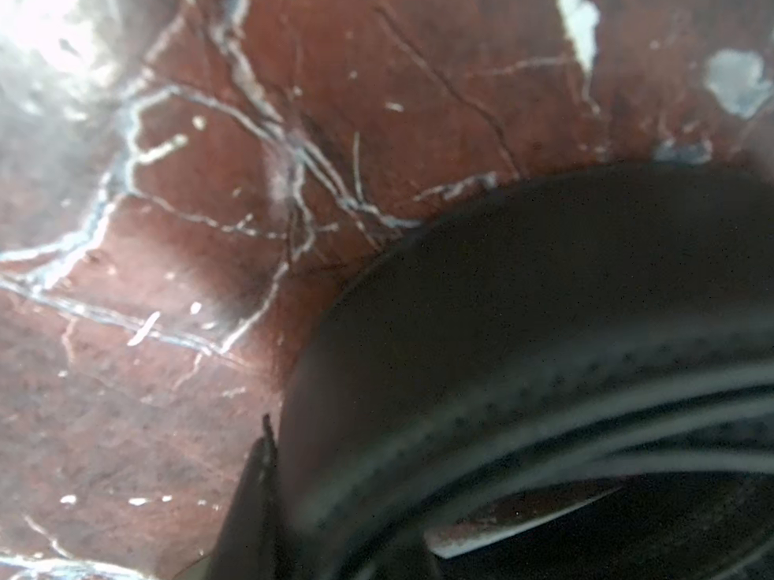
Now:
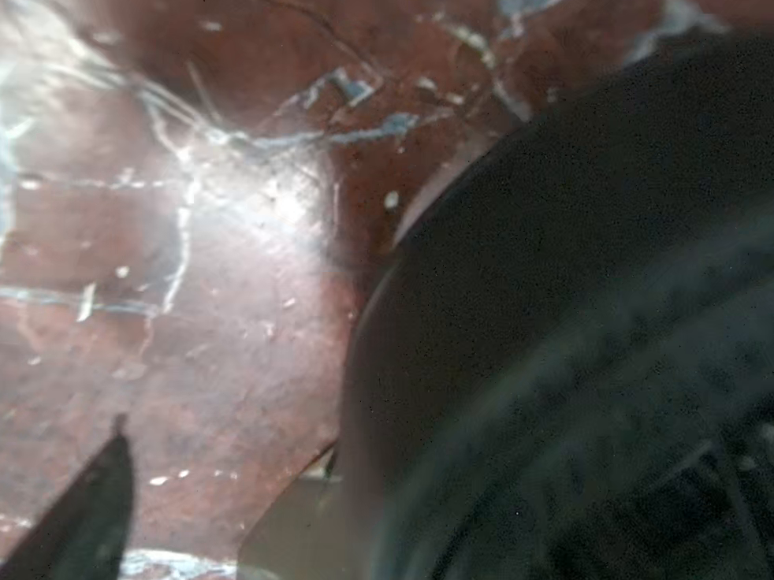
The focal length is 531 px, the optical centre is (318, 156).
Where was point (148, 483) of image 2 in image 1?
[126, 502]
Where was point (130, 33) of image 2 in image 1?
[310, 92]
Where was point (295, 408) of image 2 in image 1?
hidden
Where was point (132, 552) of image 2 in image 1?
[77, 561]
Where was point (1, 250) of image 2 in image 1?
[77, 264]
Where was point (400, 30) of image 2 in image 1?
[561, 152]
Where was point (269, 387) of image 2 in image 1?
hidden
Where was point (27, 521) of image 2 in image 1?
out of view
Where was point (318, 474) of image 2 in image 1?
hidden
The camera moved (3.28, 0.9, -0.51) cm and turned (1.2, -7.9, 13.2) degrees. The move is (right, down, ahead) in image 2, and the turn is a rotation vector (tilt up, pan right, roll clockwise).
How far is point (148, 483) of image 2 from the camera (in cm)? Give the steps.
In image 1: (126, 502)
Lens distortion: small, but non-square pixels can throw off triangulation
Estimated depth ≈ 13.1 cm
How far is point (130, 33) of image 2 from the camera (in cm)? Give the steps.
In image 1: (310, 92)
Lens distortion: small
Corrected for the turn = (310, 92) rotated by (-1.2, 7.9, -13.2) degrees = (370, 98)
Shift in x = 370 - 130 = 240 px
Pixels from centre = 370 - 318 = 52 px
Depth = (focal length × move right - pixels from centre × move ahead) / shift = (531 × 3.28 - 52 × (-0.51)) / 240 = (1741.68 - (-26.52)) / 240 = 1768.2 / 240 = 7.4 cm
